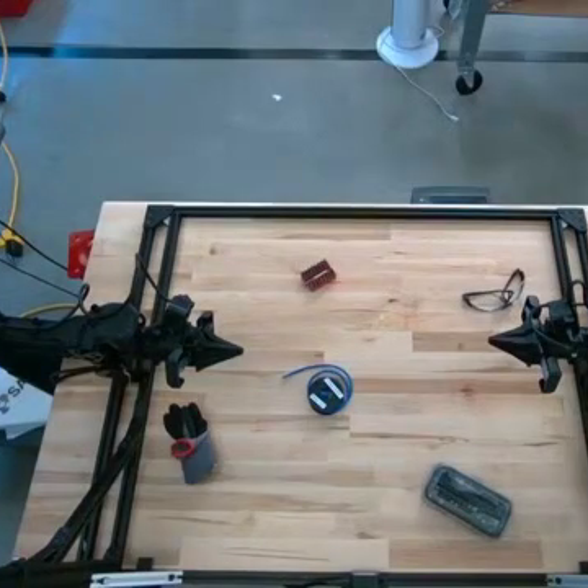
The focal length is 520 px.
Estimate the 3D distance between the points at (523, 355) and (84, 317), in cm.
74.2
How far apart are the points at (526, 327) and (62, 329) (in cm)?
77.7
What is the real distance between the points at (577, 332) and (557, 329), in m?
0.032
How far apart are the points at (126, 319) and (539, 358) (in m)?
0.659
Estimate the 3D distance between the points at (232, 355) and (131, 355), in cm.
16.7
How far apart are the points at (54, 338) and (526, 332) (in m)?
0.790
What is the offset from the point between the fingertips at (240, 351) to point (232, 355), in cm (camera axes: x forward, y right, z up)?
-0.5, -1.3, -0.5
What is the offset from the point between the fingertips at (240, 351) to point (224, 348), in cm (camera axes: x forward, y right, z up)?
-1.4, -2.4, 0.7
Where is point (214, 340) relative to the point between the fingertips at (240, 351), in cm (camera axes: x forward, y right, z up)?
0.0, -4.4, 1.9
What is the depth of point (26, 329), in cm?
87.0
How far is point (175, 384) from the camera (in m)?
0.802
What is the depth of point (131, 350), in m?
0.857
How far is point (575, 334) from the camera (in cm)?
80.8
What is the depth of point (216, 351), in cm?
86.8
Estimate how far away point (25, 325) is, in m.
0.872
